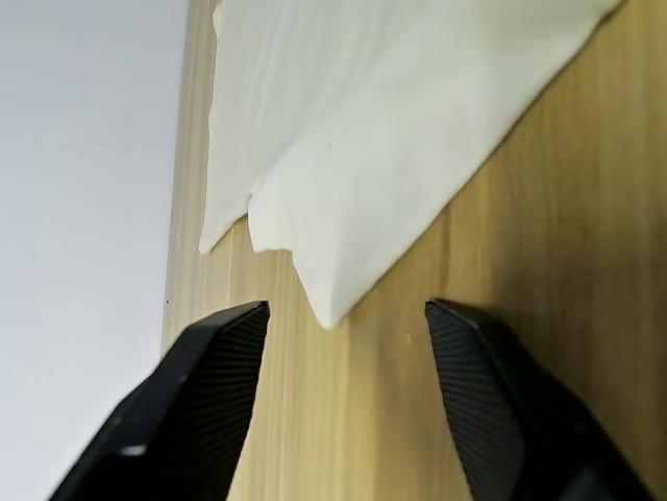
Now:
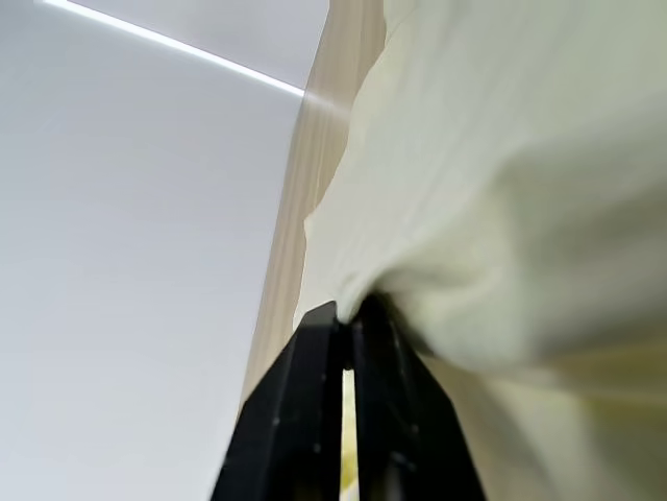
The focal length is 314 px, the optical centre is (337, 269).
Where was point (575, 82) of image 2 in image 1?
out of view
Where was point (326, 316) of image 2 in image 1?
on the gripper
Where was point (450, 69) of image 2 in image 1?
out of view
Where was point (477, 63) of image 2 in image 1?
out of view
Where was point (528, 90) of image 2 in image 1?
out of view
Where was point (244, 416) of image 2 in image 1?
on the gripper
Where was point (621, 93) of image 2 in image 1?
out of view
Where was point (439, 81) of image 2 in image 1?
out of view
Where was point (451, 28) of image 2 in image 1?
out of view
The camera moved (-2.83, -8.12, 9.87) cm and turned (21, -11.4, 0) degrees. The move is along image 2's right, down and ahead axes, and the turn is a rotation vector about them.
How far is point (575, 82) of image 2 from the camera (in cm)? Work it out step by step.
In image 1: out of view, so can't triangulate
Depth ≈ 8.8 cm
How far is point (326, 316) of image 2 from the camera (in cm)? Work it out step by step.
In image 1: it moves with the camera, so can't triangulate
Depth ≈ 7.8 cm
